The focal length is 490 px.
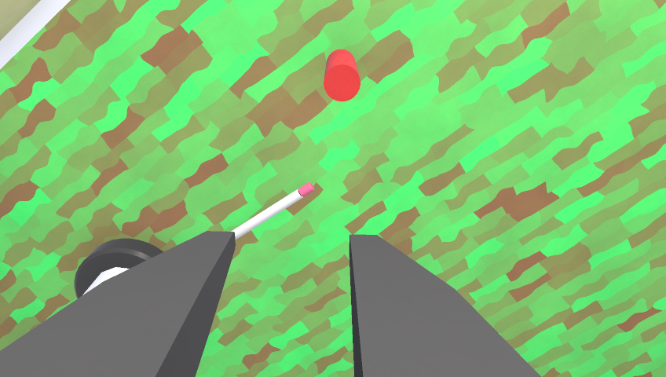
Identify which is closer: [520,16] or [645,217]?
[520,16]

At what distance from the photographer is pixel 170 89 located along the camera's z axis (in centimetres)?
38.6

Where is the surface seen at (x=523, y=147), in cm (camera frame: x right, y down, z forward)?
(15.5, -3.4, 40.2)

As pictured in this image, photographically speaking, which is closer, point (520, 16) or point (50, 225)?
point (520, 16)

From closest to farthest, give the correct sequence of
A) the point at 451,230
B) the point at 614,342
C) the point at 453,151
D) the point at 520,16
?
the point at 520,16
the point at 453,151
the point at 451,230
the point at 614,342

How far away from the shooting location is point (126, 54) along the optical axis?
14.82 inches

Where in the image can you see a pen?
(273, 210)

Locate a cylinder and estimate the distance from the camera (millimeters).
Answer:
(342, 76), 299 millimeters

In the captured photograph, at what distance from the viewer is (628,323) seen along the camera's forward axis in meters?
0.466

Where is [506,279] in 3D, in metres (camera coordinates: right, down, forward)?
(0.158, 0.082, 0.448)

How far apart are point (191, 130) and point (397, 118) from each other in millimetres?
166

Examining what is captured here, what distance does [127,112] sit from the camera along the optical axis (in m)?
0.393

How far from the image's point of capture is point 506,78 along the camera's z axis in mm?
381

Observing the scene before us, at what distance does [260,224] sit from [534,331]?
27.9 cm

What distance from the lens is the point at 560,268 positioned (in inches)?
17.47

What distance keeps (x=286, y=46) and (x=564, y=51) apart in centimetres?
21.0

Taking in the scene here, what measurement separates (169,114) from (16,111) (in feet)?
0.399

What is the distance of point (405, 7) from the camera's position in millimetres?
362

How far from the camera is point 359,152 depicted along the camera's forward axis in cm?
40.4
